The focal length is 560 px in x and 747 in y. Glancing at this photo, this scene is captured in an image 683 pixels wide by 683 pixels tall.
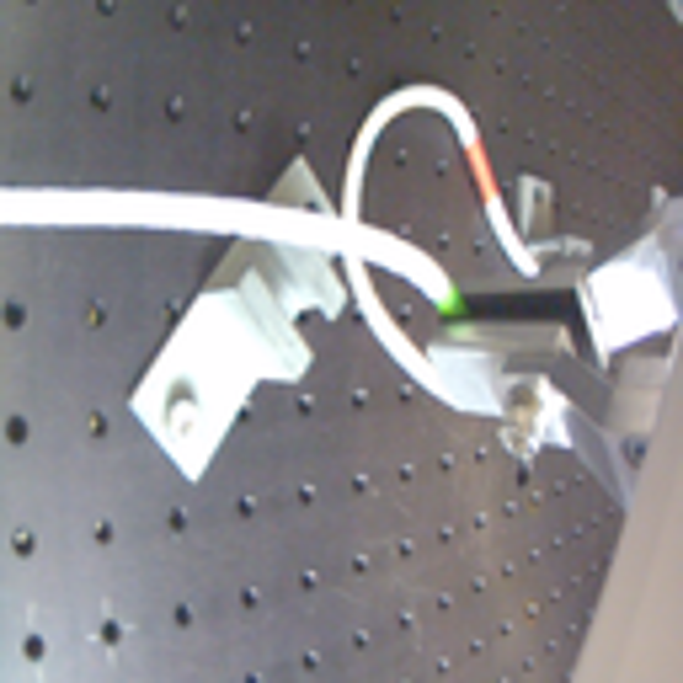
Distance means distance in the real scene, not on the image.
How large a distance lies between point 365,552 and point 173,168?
0.430 ft

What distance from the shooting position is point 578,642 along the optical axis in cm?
32.7

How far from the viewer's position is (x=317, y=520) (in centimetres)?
20.3

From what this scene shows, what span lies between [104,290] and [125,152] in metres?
0.033

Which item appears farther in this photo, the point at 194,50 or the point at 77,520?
the point at 194,50

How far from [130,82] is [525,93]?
0.217 meters

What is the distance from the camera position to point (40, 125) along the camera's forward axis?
0.476 feet

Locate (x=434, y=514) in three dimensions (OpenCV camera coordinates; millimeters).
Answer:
(44, 58, 241)

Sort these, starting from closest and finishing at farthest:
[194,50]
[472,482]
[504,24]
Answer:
1. [194,50]
2. [472,482]
3. [504,24]

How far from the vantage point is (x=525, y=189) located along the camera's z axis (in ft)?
0.922

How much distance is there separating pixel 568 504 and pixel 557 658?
7.5cm

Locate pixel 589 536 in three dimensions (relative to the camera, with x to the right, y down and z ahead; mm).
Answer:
(164, 95, 331)

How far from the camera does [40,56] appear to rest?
0.473 feet

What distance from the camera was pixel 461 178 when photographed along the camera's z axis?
254mm

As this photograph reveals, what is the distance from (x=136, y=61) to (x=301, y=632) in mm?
161

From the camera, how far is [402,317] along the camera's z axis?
0.235 meters

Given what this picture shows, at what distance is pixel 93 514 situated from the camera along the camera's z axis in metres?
0.155

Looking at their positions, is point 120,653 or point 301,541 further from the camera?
point 301,541

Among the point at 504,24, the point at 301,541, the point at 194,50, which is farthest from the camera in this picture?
the point at 504,24

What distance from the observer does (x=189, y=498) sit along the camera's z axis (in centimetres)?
17.4

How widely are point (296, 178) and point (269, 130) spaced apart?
0.016 m

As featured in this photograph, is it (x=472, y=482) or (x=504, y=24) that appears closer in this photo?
(x=472, y=482)

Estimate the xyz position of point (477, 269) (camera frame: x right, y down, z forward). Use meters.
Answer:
(0.067, -0.025, 0.260)
